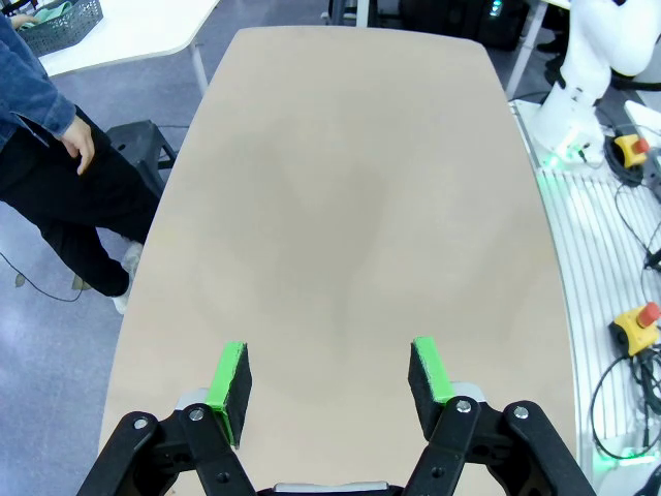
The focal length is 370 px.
- the surface at (297, 274) z distance from camera: 474 mm
- the surface at (147, 27) z distance from camera: 845 mm
- the surface at (246, 17) z distance from camera: 2520 mm
- the surface at (205, 229) z distance from camera: 508 mm
- the surface at (628, 428) z distance from camera: 471 mm
